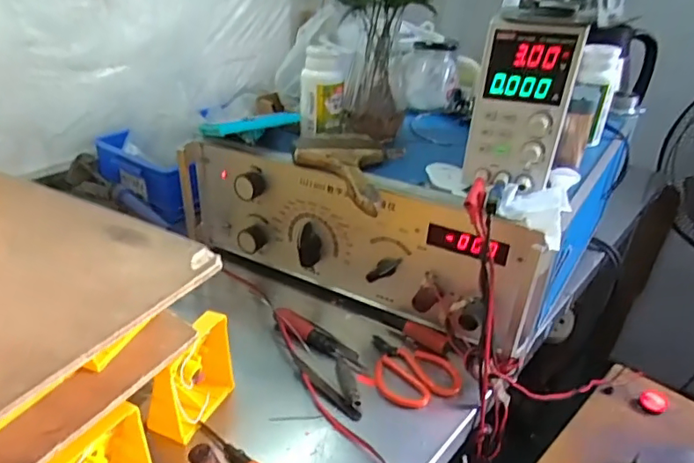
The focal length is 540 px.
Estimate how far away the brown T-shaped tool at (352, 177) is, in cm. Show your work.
Opposite edges: (292, 156), (387, 156)
Real span across the view ≈ 10.2 cm
Span in pixels = 387 - 292 = 95 px
Depth = focal length * real span / span in pixels = 540 * 10.2 / 95 = 58.0 cm
